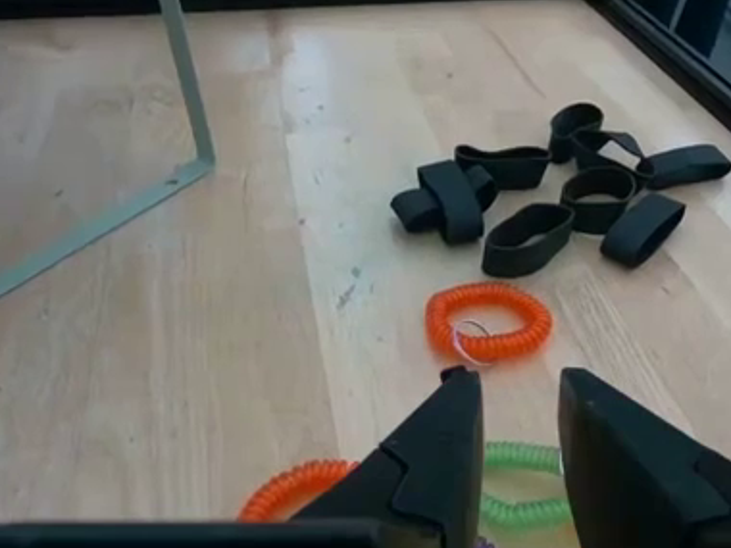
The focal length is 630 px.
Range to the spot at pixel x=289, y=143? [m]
Its depth is about 0.398 m.

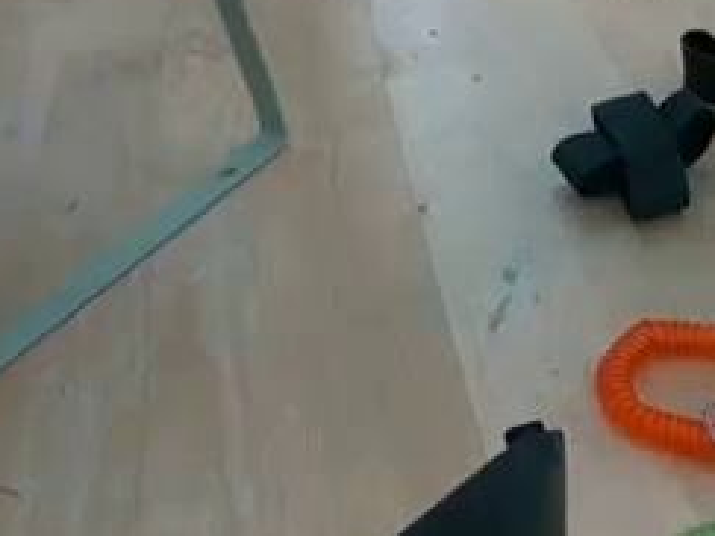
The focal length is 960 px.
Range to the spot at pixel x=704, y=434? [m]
Its depth is about 0.238 m.

